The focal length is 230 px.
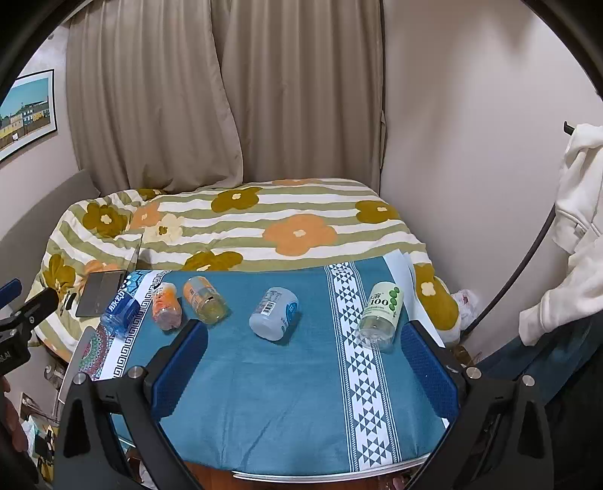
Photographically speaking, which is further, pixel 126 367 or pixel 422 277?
pixel 422 277

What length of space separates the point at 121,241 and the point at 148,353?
35.95 inches

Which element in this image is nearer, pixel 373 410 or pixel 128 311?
pixel 373 410

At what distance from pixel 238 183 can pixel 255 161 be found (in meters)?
0.243

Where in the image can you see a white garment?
(577, 226)

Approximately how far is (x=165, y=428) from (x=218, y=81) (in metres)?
1.500

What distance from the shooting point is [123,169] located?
1.243m

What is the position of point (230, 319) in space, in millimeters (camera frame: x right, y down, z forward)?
(-131, 117, 404)

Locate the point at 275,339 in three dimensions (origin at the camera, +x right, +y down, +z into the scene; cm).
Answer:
(-4.2, 13.5, 35.6)

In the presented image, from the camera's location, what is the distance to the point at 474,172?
2.120 ft

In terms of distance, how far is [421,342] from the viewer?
89 mm

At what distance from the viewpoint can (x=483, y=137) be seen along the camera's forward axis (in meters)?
0.550

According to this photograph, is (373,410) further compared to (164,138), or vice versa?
(164,138)

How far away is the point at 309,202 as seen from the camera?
1113 millimetres

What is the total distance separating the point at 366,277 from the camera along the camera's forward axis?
47.6 cm

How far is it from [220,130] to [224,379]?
1.304 m

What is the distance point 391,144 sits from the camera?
126.2cm

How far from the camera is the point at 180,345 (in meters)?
0.082
